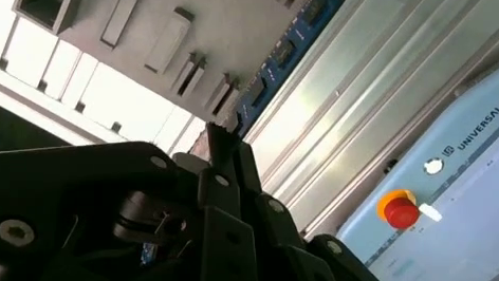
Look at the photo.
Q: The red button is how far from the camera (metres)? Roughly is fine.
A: 0.38
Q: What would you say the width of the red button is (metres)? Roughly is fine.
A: 0.03
